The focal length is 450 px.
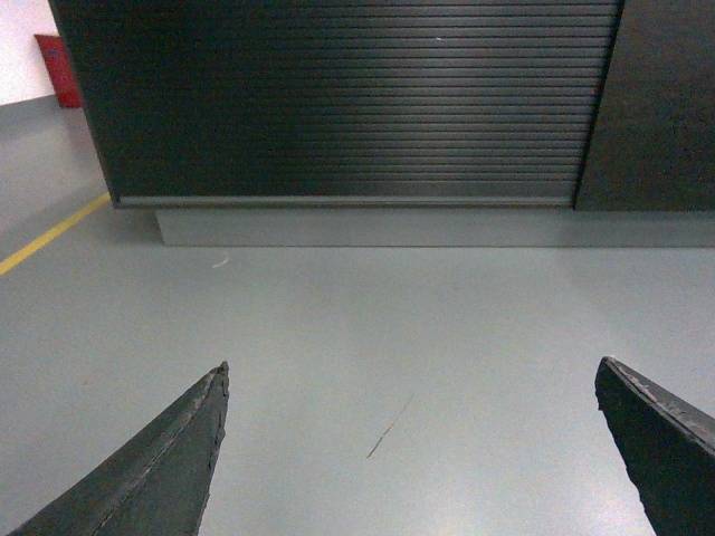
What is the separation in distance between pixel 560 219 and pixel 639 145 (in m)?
0.28

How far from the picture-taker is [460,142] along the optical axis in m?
1.19

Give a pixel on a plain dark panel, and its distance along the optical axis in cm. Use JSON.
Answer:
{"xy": [654, 106], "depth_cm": 110.3}

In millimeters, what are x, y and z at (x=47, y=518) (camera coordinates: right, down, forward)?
(-45, 34, 62)

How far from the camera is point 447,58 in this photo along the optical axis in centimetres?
109.1

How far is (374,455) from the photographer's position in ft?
2.50

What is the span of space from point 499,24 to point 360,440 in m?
0.98

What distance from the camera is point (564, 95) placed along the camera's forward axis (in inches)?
44.04

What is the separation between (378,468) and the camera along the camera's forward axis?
0.74 m

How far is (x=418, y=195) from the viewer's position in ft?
4.16

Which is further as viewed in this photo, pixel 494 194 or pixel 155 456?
pixel 494 194

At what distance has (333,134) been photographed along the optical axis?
3.904 ft

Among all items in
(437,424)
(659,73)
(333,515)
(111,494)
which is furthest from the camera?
(659,73)

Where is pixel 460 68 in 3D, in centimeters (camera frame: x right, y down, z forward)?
(23.0, -51.5, 110.2)

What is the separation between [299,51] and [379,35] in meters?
0.20

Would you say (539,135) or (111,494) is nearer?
(111,494)

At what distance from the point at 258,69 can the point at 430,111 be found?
0.45 m

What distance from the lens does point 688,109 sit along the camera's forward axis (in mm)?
1105
